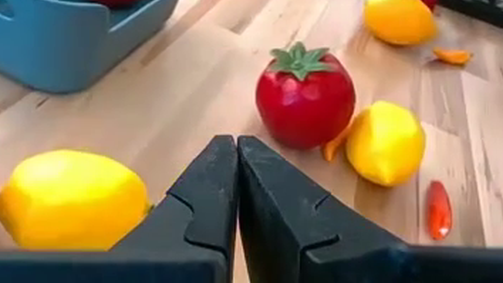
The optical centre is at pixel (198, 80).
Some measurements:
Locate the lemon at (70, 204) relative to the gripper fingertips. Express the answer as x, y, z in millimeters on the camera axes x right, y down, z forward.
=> (-65, 35, 90)
